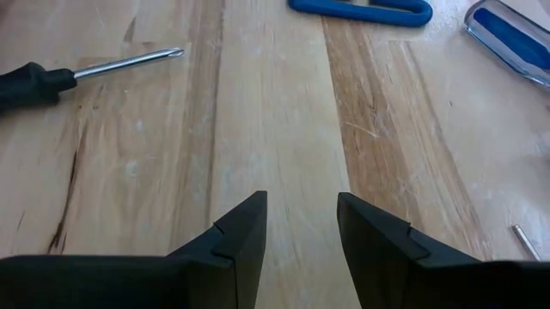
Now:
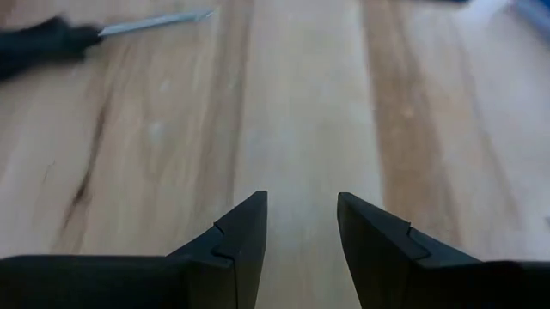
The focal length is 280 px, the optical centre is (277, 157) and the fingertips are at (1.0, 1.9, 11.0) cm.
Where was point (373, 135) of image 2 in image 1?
[343, 158]
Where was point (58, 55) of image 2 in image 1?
[32, 101]
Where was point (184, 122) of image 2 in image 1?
[159, 158]
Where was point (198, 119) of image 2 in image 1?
[172, 154]
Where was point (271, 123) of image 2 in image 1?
[244, 153]
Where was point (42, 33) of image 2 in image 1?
[17, 79]
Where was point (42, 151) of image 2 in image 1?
[15, 199]
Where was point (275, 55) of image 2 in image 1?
[246, 87]
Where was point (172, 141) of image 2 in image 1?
[147, 178]
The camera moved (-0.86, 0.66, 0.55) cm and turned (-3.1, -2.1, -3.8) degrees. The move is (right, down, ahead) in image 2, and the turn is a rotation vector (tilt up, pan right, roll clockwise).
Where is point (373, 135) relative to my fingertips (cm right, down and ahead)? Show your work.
Match in image 1: (343, 158)
Lens distortion: small
With the camera's turn undone = (343, 158) rotated by (3.1, 2.1, 3.8) degrees = (354, 148)
Shift in x = 354 - 373 = -19 px
Pixels from centre = 354 - 277 = 77 px
Depth = (focal length * move right - pixels from centre * move ahead) / shift = (280 * (-0.86) - 77 * 0.55) / (-19) = (-240.8 - 42.35) / (-19) = -283.15 / (-19) = 14.9 cm
Right of the camera = (x - centre x) * depth / focal length = (373 - 277) * 14.9 / 280 = 5.1 cm
Down from the camera = (y - centre y) * depth / focal length = (135 - 157) * 14.9 / 280 = -1.2 cm
From the fingertips = (right, down, depth) - fingertips = (5.1, -1.2, 14.9) - (1.0, 1.9, 11.0) = (4.1, -3.1, 3.9) cm
Is that point where the fingertips would close? no
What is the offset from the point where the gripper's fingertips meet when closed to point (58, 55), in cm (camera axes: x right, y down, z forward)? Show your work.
Match in image 1: (32, 101)
Lens distortion: small
With the camera's turn undone = (32, 101) rotated by (3.1, 2.1, 3.8) degrees = (51, 71)
Shift in y = 71 - 55 = 16 px
Pixels from centre = 71 - 157 = -86 px
Depth = (focal length * move down - pixels from centre * move ahead) / shift = (280 * 0.66 - (-86) * 0.55) / 16 = (184.8 - (-47.3)) / 16 = 232.1 / 16 = 14.5 cm
Right of the camera ~ -11.6 cm
Down from the camera ~ -5.4 cm
From the fingertips = (right, down, depth) - fingertips = (-11.6, -5.4, 14.5) - (1.0, 1.9, 11.0) = (-12.6, -7.3, 3.5) cm
Is that point where the fingertips would close? no
